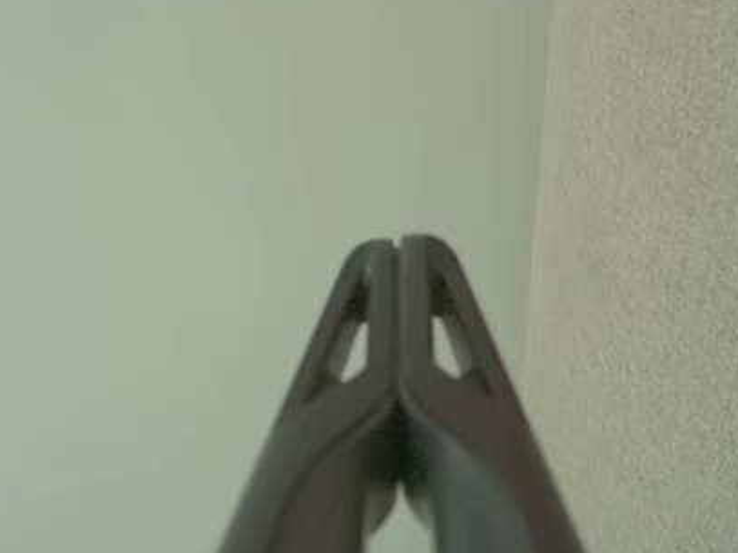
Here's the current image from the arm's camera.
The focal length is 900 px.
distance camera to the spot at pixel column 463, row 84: 0.864 metres
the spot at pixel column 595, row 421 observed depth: 0.419 metres
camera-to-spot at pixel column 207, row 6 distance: 0.792 metres
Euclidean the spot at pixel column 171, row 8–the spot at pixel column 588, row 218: 0.522 metres
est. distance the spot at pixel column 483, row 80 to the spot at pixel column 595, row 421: 0.514 metres
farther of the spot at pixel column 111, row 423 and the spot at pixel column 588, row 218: The spot at pixel column 111, row 423
